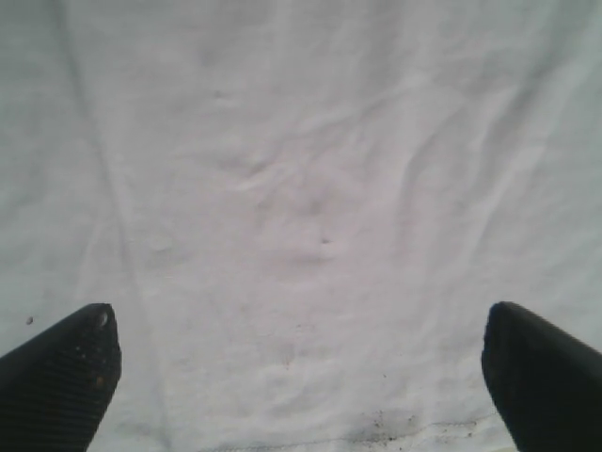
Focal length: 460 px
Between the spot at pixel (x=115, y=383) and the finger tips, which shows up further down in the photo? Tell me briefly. In the photo, the spot at pixel (x=115, y=383) appears further down.
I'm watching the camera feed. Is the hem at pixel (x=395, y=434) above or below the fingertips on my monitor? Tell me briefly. In the picture, the hem at pixel (x=395, y=434) is below the fingertips.
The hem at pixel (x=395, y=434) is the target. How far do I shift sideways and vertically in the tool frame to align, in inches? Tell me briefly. The gripper should go 1.9 inches right and 4.5 inches down.
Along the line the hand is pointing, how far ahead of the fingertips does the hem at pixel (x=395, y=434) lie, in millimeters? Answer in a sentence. The approach-axis offset between the TCP and the hem at pixel (x=395, y=434) is 80 millimeters.
